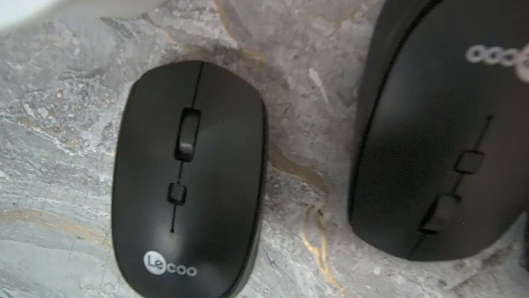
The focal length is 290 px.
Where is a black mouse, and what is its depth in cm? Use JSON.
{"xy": [187, 188], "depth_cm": 10.3}
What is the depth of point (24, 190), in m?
0.147
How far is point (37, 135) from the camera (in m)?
0.137
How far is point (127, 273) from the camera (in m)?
0.114
